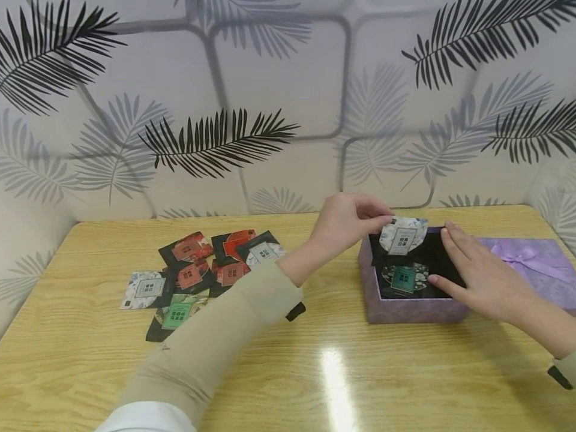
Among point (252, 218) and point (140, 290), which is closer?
point (140, 290)

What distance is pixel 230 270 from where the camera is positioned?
1.887 ft

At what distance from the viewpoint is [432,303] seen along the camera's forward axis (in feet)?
1.396

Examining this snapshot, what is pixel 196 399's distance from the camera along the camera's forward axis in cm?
31.2

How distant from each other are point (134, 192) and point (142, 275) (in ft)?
0.609

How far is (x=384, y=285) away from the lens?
1.763 ft

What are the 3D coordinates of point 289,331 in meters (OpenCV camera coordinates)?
(0.002, 0.206, 0.497)

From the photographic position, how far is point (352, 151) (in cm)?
56.6

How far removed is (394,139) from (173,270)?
481 millimetres

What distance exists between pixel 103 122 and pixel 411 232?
521 mm

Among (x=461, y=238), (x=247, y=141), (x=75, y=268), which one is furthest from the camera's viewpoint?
(x=75, y=268)

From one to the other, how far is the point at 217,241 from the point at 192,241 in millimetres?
51

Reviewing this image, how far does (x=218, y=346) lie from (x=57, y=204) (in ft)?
1.754

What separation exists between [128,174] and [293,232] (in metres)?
0.341

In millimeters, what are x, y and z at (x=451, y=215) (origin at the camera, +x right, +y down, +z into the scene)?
(348, -1, 650)

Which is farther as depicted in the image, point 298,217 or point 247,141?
point 298,217

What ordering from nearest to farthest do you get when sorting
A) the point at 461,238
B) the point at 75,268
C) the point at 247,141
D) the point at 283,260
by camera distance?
the point at 283,260 < the point at 461,238 < the point at 247,141 < the point at 75,268

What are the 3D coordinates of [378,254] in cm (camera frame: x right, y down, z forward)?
(13.6, 6.4, 46.0)

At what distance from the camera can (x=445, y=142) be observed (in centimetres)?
54.9

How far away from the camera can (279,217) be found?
2.209 ft

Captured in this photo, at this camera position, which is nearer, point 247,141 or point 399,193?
point 247,141

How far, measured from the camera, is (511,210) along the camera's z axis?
64.7cm

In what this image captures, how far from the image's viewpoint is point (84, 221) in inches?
27.21
